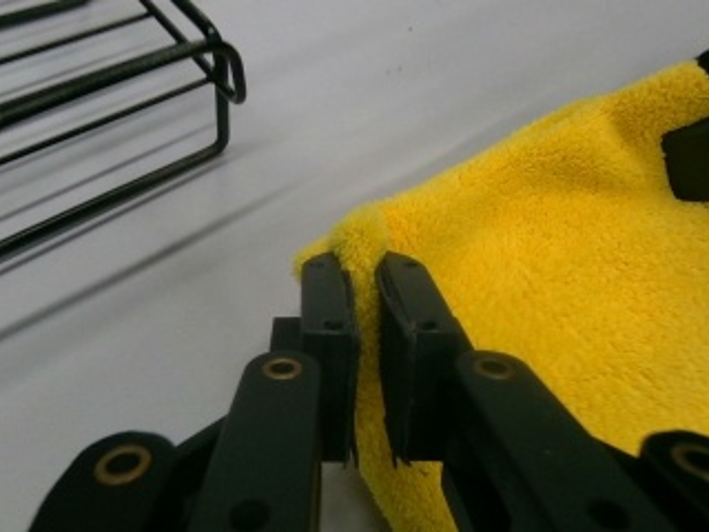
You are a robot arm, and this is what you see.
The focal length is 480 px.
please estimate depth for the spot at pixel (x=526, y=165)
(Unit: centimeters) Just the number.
13.0
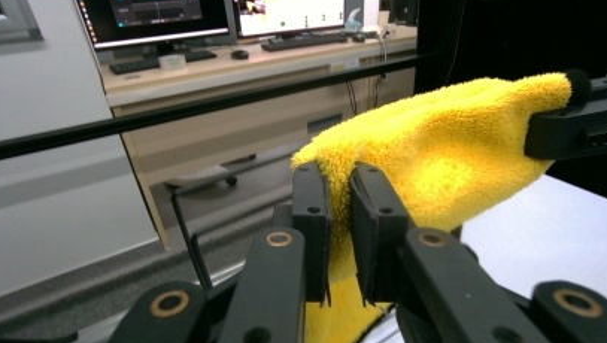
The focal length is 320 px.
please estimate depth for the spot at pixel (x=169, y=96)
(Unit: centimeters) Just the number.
118.7
